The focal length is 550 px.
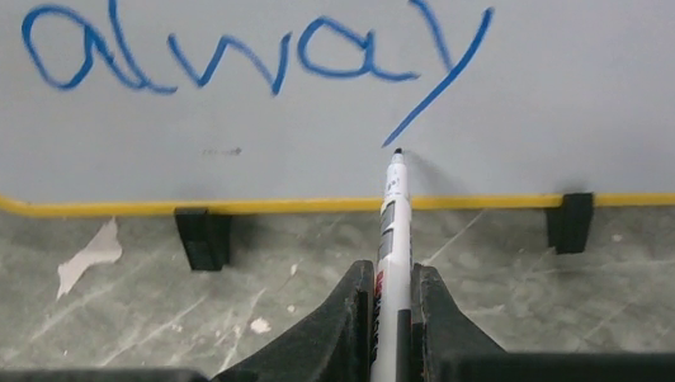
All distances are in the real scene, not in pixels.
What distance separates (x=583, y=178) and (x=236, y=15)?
14.7 cm

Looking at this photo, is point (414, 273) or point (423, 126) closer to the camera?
point (414, 273)

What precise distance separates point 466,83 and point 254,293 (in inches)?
5.21

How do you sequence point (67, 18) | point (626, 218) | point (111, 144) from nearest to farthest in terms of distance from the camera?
1. point (67, 18)
2. point (111, 144)
3. point (626, 218)

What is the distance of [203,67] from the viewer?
0.203 m

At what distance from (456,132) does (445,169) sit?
0.69 inches

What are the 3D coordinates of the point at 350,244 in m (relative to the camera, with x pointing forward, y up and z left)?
(0.257, -0.025, -0.007)

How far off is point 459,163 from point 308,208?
0.066 meters

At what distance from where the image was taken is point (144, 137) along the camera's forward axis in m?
0.222

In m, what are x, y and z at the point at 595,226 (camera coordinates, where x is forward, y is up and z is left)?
(0.250, -0.017, -0.124)

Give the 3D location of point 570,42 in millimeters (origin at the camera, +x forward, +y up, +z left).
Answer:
(186, 52, -82)

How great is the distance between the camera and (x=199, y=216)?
0.232 meters

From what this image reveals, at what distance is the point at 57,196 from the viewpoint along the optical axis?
240 millimetres

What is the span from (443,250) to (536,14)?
0.115m

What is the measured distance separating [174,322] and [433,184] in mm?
129

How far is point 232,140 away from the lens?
0.721 ft

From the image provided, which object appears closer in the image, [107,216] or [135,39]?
[135,39]

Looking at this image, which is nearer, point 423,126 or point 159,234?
point 423,126

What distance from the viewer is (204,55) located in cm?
20.0

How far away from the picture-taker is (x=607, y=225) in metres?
0.250

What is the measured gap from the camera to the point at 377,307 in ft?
0.433

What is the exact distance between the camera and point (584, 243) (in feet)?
0.752

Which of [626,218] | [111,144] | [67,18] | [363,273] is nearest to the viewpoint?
[363,273]
